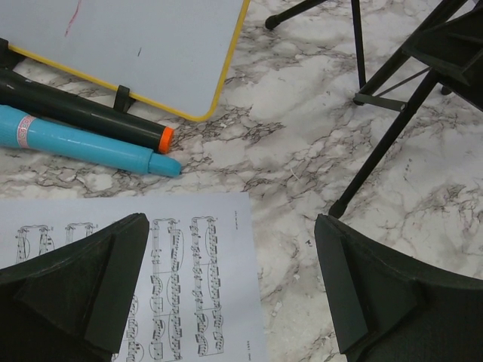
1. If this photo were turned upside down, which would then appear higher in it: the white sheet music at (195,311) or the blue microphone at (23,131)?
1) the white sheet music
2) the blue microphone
1
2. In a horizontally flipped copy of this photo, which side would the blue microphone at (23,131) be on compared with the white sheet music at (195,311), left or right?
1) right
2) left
1
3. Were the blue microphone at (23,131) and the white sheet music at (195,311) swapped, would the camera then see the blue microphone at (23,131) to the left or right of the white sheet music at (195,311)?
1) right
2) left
1
